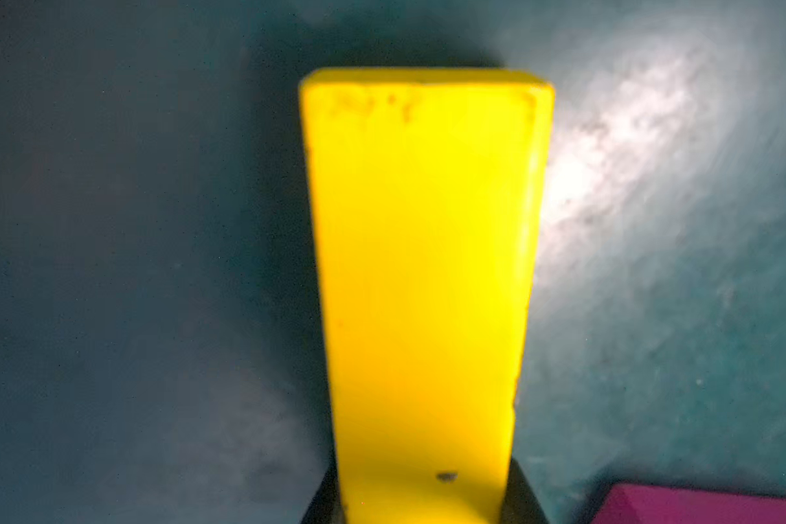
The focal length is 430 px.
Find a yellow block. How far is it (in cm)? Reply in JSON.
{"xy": [424, 144], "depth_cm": 5.3}
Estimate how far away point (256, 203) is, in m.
0.068
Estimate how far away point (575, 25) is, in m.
0.064
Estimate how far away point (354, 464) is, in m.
0.073
